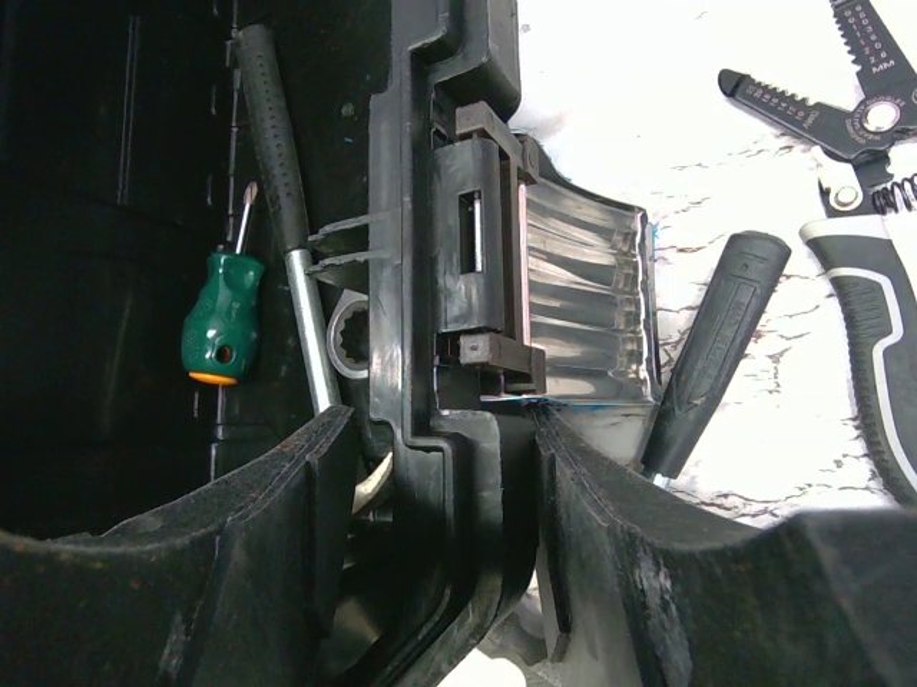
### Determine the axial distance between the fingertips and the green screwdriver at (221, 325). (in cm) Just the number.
8.9

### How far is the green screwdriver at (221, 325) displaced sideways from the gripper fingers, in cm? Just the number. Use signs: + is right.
-10.2

